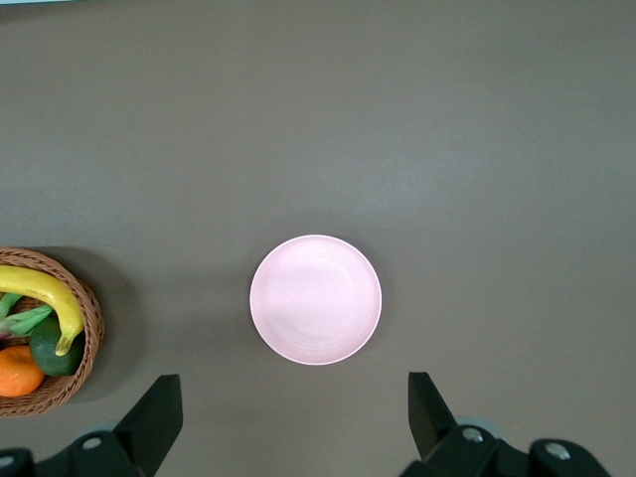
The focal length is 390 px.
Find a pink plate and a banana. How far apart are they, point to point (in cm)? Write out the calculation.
Pink plate: pixel (314, 295), depth: about 59.7 cm
Banana: pixel (27, 282), depth: about 55.0 cm
Offset across the image: about 41.5 cm
Depth offset = 59.7 - 55.0 = 4.7 cm
Straight-line distance = sqrt(offset across the image^2 + depth offset^2) = sqrt(41.5^2 + 4.7^2) = 41.8 cm
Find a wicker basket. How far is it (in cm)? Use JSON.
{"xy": [56, 390], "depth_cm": 55.8}
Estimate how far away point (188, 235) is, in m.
0.602
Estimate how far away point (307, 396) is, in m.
0.610
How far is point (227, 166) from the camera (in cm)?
59.7
